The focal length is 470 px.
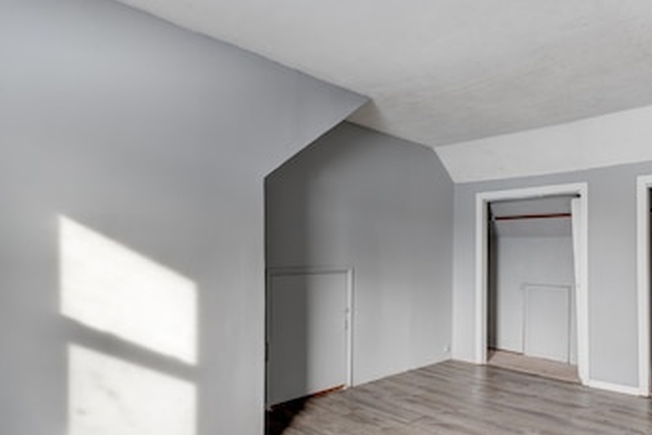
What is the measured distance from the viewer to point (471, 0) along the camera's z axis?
218cm

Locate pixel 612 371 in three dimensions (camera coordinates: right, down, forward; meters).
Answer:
(2.56, 1.36, 3.66)

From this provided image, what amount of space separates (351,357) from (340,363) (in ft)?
0.41

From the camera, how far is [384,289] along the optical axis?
4464 mm

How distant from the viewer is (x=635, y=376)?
351 centimetres

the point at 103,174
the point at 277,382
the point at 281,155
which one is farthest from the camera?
the point at 277,382

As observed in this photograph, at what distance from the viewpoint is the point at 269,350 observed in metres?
3.71

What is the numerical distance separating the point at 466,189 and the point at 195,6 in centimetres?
345

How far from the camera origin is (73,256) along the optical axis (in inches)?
93.2

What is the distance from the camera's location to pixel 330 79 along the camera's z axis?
328 centimetres

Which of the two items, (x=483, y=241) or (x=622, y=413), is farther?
(x=483, y=241)

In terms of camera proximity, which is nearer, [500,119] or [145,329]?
[145,329]

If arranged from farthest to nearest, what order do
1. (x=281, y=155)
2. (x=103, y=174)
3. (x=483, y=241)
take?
(x=483, y=241)
(x=281, y=155)
(x=103, y=174)

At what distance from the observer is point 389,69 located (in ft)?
9.99

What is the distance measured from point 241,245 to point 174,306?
51 centimetres

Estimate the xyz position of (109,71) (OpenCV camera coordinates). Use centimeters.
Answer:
(-99, -68, 253)

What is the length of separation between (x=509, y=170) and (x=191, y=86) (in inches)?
125

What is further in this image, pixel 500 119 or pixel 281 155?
pixel 500 119

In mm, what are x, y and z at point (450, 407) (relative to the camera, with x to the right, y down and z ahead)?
(1014, 1519, 3486)

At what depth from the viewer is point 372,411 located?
3.51 meters

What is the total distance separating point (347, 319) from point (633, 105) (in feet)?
9.61

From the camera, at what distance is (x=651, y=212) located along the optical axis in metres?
3.86

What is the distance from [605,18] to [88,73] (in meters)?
2.51
